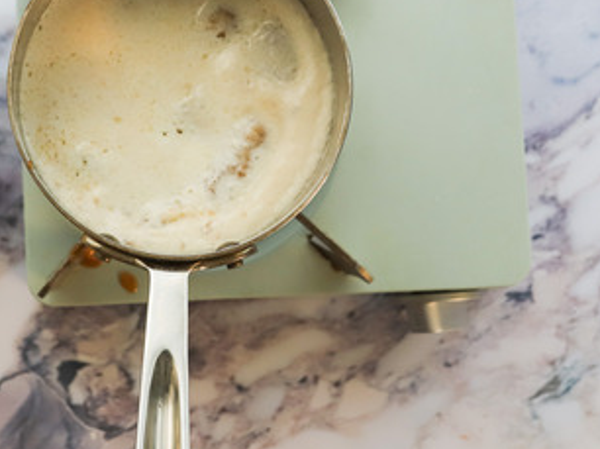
Input: What's the camera's distance to the foamy liquid in pan (meters)?
Output: 0.777
Input: what depth is the mint green burner at
(in meters)
Output: 0.808
Input: Has the surface at x=491, y=24 got more than 1m of space between it and the camera?
Output: No.
Input: Estimate the distance that separates the foamy liquid in pan seen at x=177, y=97 and the mint green burner seen at x=391, y=155. (in meters)
Output: 0.126
Input: depth of the surface at x=395, y=14
(in meters)
Output: 0.813
Input: Looking at this photo, what's the depth of the surface at x=585, y=10 (meters)?
Output: 0.887
